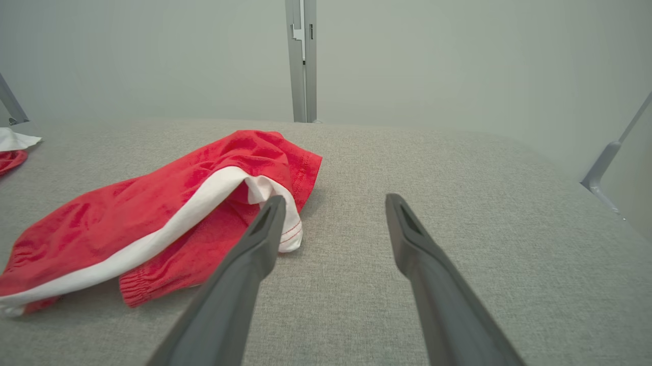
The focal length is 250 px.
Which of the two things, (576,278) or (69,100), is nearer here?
(576,278)

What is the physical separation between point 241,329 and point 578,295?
26.4 centimetres

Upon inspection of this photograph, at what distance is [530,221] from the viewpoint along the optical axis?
0.833 ft

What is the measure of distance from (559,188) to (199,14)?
84.2 centimetres

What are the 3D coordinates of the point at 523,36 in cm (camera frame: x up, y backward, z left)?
(37.5, -61.4, -50.9)

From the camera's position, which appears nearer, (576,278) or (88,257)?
(88,257)

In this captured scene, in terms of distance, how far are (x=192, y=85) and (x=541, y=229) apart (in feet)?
2.856

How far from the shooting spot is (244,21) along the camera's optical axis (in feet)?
2.121

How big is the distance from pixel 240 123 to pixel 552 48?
0.804m

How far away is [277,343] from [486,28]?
0.803m

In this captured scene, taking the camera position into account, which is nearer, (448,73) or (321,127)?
(321,127)

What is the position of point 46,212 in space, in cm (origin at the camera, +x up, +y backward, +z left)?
(-3.1, -24.5, 28.8)

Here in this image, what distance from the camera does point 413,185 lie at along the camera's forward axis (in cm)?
29.2

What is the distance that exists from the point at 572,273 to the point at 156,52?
967mm

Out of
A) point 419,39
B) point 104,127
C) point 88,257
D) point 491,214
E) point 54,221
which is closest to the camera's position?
point 88,257

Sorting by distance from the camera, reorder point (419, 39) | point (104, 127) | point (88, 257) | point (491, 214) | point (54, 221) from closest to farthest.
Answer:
point (88, 257) → point (54, 221) → point (491, 214) → point (104, 127) → point (419, 39)

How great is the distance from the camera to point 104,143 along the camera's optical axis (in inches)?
14.45

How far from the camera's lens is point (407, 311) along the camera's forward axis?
0.179 meters

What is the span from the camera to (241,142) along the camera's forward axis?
0.776 feet

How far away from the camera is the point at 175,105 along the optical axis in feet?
2.600

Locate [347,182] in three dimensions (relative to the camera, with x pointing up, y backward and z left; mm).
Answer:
(0, -292, -27)

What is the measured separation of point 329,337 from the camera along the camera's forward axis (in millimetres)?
166

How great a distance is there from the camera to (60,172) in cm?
30.1
